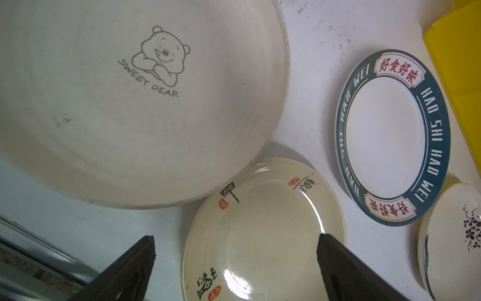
**Question:** When the teal-rimmed white plate seen at 385,135 is dragged toward the photo's centre, which side of it trails, right or left?
**Answer:** Right

**Question:** If you guide a person sharing the camera's view toward the teal-rimmed white plate seen at 385,135 by clock directions, with 12 straight ahead, is it closer to 3 o'clock or 9 o'clock?
**Answer:** 3 o'clock

